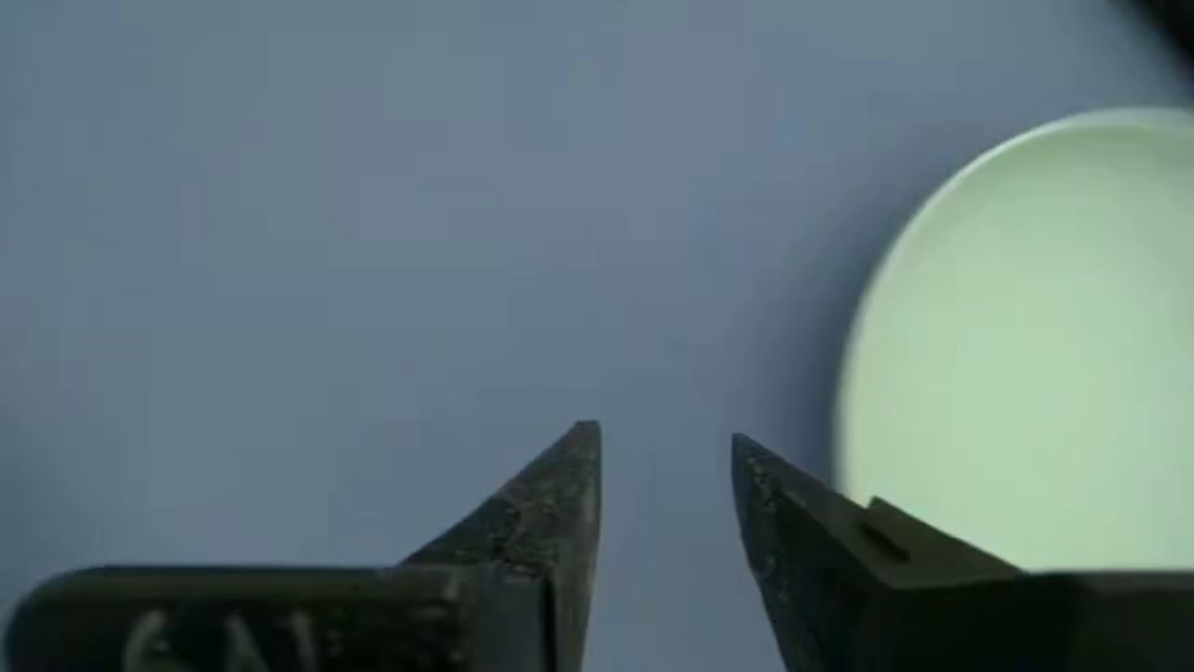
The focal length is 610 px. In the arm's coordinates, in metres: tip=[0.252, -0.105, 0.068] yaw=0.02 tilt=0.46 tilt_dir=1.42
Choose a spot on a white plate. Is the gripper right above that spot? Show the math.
White plate: pixel (1017, 398)
Spot straight below the gripper: (611, 425)
Gap right in the image: about 0.141 m
Gap up in the image: about 0.008 m
Image right, in the arm's axes = (cos(yaw), sin(yaw)) = (cos(0.02), sin(0.02)) = (1.000, 0.020)
Image up, in the arm's axes = (-sin(yaw), cos(yaw)) = (-0.020, 1.000)
Move = gap right * image right + gap up * image up = 0.141 * (1.000, 0.020) + 0.008 * (-0.020, 1.000) = (0.141, 0.011) m
Target = tip + move = (0.252, -0.105) + (0.141, 0.011) = (0.393, -0.094) m
Distance to move = sqrt(0.141^2 + 0.011^2) = 0.141 m
Lined up (within 0.02 m)? 0.141 >= 0.02, so no
